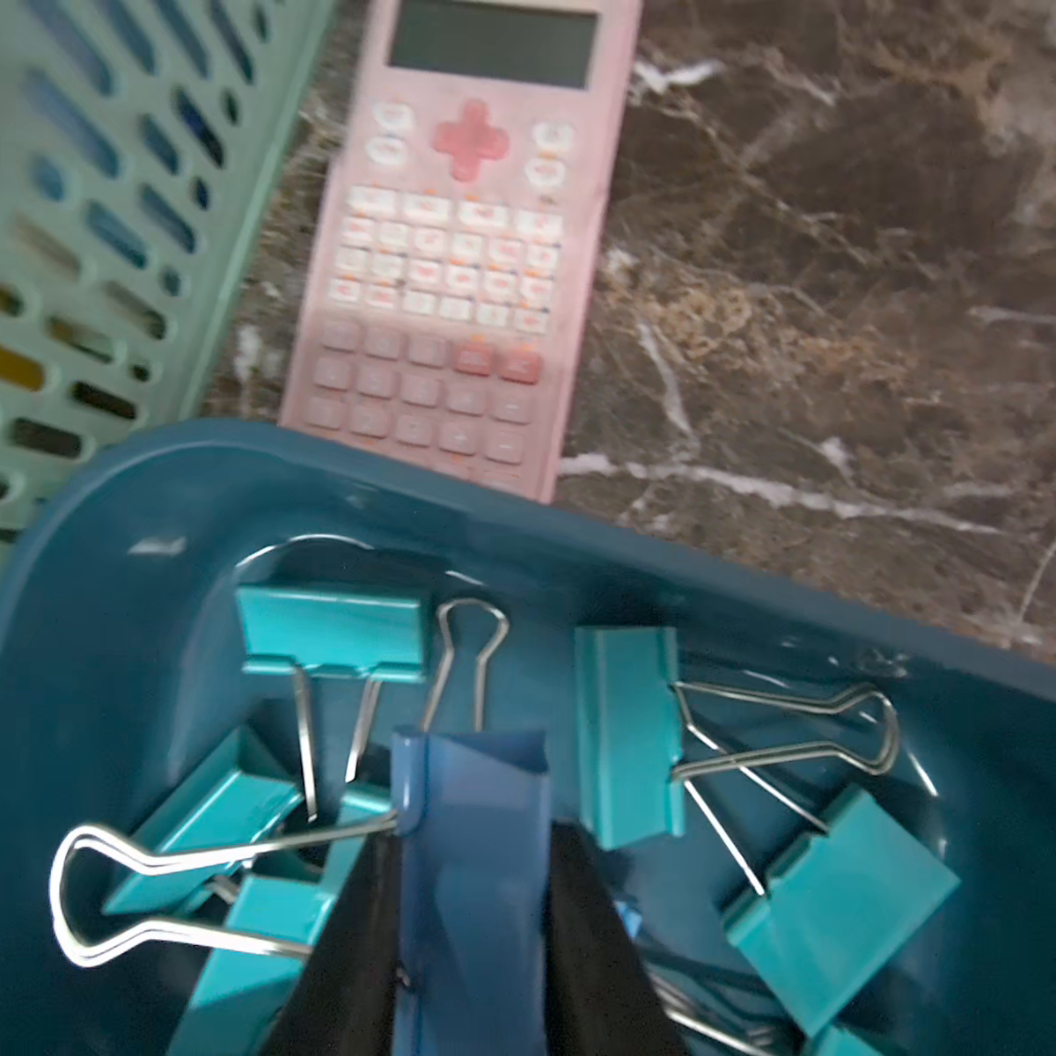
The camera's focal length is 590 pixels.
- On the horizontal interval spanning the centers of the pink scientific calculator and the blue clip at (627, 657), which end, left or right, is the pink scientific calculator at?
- left
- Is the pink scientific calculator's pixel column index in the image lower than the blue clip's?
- yes
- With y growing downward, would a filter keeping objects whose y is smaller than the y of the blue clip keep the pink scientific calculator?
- yes
